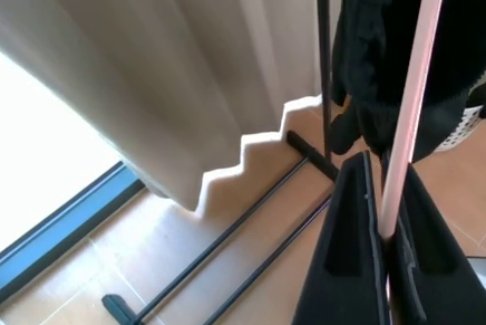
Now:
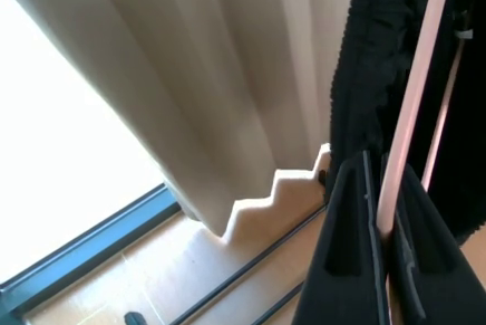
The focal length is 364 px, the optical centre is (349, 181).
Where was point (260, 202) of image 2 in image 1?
[230, 171]
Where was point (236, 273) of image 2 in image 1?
[213, 243]
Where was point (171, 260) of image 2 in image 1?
[142, 239]
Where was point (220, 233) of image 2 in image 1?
[192, 208]
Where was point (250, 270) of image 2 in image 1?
[226, 239]
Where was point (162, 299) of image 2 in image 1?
[139, 278]
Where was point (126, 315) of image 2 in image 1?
[103, 298]
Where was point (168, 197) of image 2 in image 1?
[129, 174]
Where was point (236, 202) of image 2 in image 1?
[205, 174]
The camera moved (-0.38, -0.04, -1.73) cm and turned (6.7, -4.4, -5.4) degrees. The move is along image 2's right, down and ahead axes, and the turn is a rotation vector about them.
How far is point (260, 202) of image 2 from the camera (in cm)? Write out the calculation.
Same point in image 1: (230, 171)
Lens distortion: small
Without the rotation = (230, 171) rotated by (-6.7, 4.4, 5.4) degrees = (259, 204)
Shift in y = 204 - 202 = 2 px, too small to triangulate
Depth by eye ≈ 129.3 cm
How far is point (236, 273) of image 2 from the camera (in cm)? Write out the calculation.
Same point in image 1: (213, 243)
Lens distortion: small
Without the rotation = (213, 243) rotated by (-6.7, 4.4, 5.4) degrees = (234, 274)
Shift in x = 234 - 236 = -2 px, too small to triangulate
Depth by eye ≈ 116.8 cm
